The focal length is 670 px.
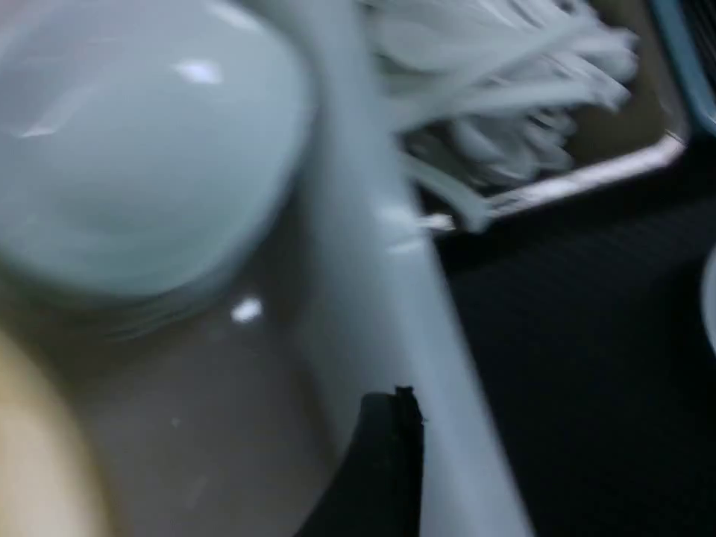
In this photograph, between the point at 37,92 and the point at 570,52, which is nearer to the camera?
the point at 37,92

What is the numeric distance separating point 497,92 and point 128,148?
209mm

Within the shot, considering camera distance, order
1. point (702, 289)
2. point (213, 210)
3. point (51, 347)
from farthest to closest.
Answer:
point (702, 289)
point (51, 347)
point (213, 210)

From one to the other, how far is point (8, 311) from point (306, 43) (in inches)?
8.29

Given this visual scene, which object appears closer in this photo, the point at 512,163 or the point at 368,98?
the point at 368,98

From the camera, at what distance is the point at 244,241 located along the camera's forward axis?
0.855ft

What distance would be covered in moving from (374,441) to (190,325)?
0.296 m

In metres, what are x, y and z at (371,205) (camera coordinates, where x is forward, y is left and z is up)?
(0.279, -0.006, 0.026)

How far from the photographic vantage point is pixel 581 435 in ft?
1.408

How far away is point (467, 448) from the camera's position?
0.260 meters

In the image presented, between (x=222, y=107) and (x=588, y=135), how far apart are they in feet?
0.824

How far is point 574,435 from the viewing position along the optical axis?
1.403ft

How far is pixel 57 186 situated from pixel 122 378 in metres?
0.149

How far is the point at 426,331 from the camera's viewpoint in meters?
0.270

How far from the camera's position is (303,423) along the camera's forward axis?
378 millimetres

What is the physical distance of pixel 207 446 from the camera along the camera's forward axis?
36.3cm

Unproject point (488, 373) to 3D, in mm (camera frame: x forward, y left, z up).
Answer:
(422, -81, -66)

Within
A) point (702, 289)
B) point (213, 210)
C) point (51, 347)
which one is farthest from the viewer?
point (702, 289)

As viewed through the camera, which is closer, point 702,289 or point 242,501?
point 242,501

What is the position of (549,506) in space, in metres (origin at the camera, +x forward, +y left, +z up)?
(0.410, -0.115, -0.144)

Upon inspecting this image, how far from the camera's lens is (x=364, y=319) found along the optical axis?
27.6cm

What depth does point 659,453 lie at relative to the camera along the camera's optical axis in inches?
17.36

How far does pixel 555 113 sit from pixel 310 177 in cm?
19.5
